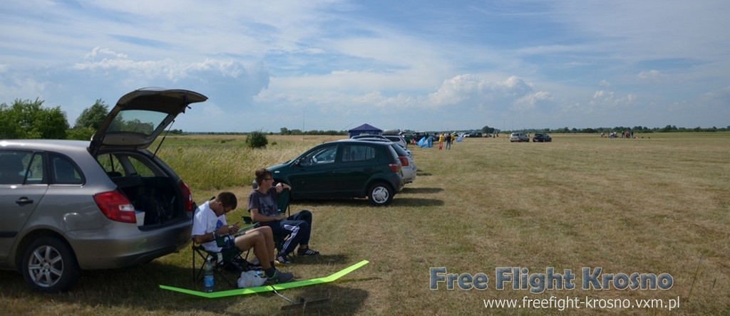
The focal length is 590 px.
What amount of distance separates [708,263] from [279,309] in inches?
217

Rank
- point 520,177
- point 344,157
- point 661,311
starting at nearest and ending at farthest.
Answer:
point 661,311 → point 344,157 → point 520,177

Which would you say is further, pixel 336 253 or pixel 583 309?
pixel 336 253

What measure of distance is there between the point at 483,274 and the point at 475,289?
64 cm

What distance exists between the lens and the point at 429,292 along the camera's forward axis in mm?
6191

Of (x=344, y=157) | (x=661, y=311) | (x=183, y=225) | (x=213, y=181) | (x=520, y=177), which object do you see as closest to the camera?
(x=661, y=311)

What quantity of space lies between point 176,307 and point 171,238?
94 centimetres

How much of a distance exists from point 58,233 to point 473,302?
4149mm

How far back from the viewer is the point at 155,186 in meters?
7.02

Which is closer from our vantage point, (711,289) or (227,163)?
(711,289)

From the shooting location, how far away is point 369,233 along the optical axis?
9.71m

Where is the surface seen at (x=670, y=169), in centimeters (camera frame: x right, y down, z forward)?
(1269, 49, 2445)

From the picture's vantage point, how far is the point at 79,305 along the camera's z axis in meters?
5.62

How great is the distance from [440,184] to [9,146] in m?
14.1

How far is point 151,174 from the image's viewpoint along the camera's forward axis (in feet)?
23.6

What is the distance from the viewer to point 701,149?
149 ft

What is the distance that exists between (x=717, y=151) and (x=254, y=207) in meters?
44.3

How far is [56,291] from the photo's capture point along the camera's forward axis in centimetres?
586

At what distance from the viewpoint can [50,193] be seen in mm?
5766

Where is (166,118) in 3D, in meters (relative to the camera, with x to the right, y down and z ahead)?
(-2.35, -0.47, 6.95)

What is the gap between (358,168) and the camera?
1348cm

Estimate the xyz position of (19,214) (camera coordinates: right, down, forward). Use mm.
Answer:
(-3407, 559, 5805)

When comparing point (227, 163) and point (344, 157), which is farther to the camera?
point (227, 163)
